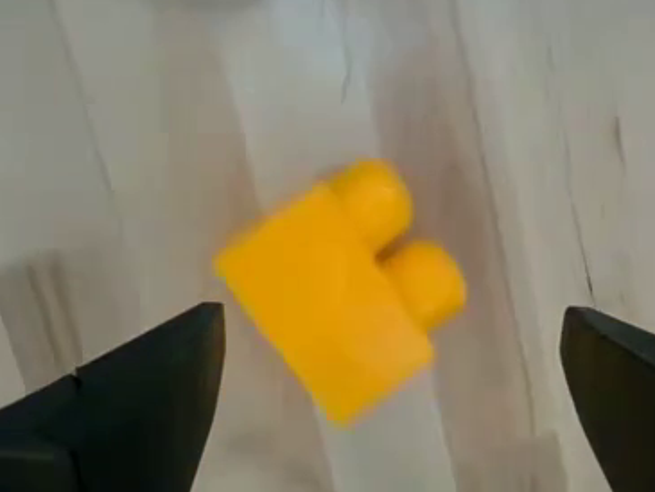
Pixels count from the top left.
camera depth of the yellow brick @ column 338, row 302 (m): 0.168
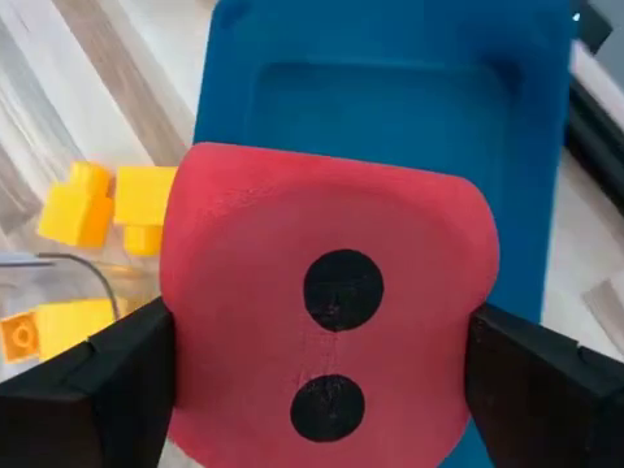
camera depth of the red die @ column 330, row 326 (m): 0.090
